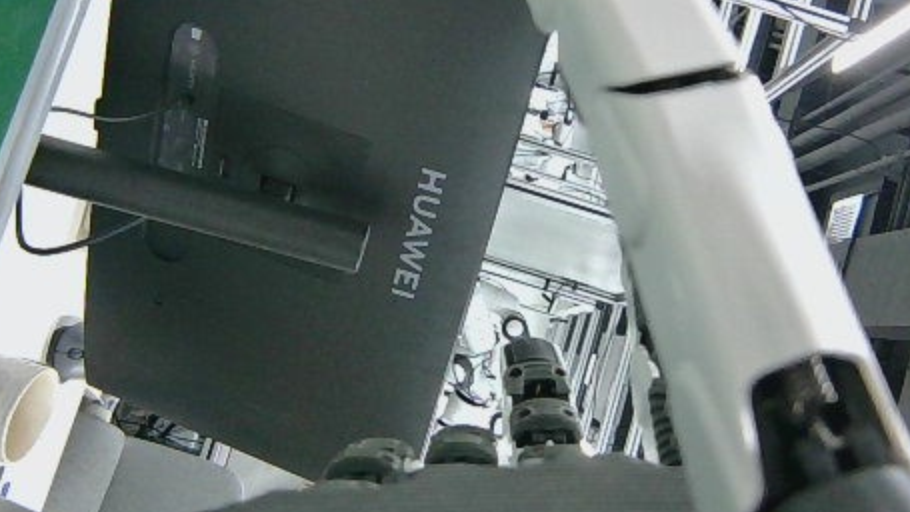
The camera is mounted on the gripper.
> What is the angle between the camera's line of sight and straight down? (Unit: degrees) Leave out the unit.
89
